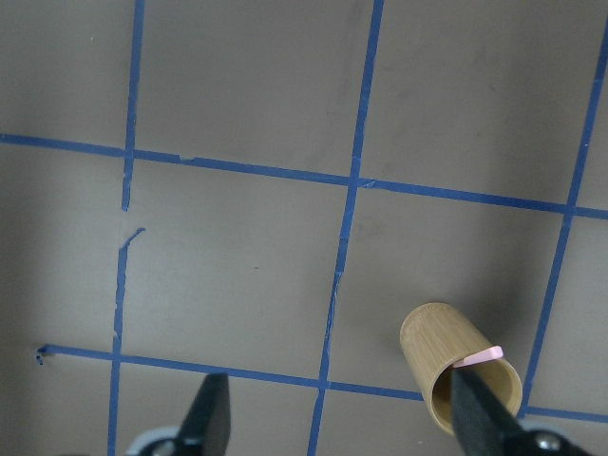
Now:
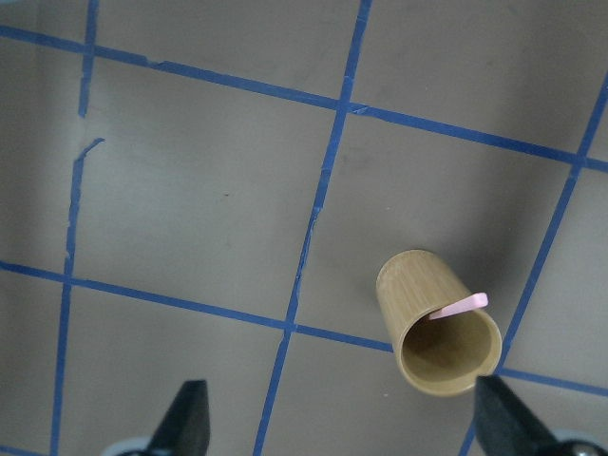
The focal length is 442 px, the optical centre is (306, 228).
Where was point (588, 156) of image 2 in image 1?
[577, 205]
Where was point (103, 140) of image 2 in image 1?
[144, 229]
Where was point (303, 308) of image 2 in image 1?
[334, 365]
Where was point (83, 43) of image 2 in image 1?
[123, 148]
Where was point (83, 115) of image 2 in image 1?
[125, 209]
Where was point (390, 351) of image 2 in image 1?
[421, 399]
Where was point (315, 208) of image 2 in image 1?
[337, 273]
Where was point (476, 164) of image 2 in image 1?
[478, 221]
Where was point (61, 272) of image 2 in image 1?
[110, 350]
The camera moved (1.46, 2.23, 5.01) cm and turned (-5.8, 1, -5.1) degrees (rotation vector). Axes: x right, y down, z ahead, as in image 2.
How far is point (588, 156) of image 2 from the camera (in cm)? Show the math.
Same point in image 1: (577, 205)
Lens distortion: small
With the camera's turn undone = (577, 205) rotated by (5.8, -1, 5.1) degrees = (571, 184)
Disparity in y = 184 - 156 = 28 px
Pixels from centre = 184 - 228 = -44 px
Depth = (focal length * move down - pixels from centre * move ahead) / disparity = (442 * 2.23 - (-44) * 5.01) / 28 = (985.66 - (-220.44)) / 28 = 1206.1 / 28 = 43.1 cm
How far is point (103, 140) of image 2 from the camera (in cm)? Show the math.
Same point in image 1: (144, 229)
Lens distortion: small
With the camera's turn undone = (144, 229) rotated by (5.8, -1, 5.1) degrees = (137, 169)
Disparity in x = 137 - 103 = 34 px
Pixels from centre = 137 - 306 = -169 px
Depth = (focal length * move right - pixels from centre * move ahead) / disparity = (442 * 1.46 - (-169) * 5.01) / 34 = (645.32 - (-846.69)) / 34 = 1492.01 / 34 = 43.9 cm
